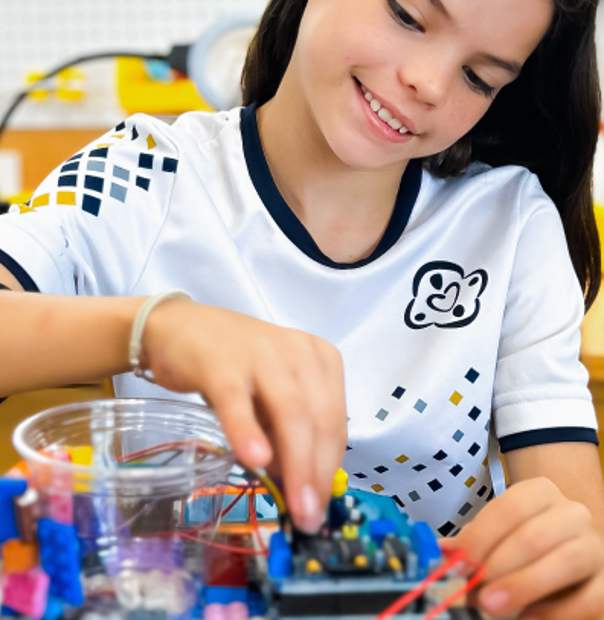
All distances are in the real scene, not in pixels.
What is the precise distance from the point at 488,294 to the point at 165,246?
27cm

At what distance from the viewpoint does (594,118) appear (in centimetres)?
103

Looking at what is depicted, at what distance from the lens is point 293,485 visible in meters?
0.58

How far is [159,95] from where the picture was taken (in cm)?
203

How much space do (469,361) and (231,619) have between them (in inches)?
18.2

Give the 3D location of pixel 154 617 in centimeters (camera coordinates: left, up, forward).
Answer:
(7, -14, 55)

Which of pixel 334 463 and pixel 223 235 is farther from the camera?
pixel 223 235

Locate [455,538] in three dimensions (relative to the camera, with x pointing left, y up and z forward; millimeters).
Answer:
(-82, -122, 647)

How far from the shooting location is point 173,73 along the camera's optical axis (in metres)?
1.98

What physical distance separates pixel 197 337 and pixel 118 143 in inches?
17.0

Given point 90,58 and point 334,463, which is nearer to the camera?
point 334,463

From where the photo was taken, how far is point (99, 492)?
1.84ft

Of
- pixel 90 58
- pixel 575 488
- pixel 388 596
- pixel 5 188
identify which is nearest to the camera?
pixel 388 596

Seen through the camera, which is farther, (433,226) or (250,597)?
(433,226)

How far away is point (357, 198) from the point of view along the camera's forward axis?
1022 millimetres

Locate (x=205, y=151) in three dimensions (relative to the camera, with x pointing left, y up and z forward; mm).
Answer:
(84, 137, 1037)

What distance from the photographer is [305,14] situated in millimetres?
956

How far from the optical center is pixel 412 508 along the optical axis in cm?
100

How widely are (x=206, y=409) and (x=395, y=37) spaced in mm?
350

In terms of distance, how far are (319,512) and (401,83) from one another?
37 centimetres

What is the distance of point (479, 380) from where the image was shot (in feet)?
3.25

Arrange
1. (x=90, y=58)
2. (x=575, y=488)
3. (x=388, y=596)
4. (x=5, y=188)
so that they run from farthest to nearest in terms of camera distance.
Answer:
(x=5, y=188) > (x=90, y=58) > (x=575, y=488) > (x=388, y=596)

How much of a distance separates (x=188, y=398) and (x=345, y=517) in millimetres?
235
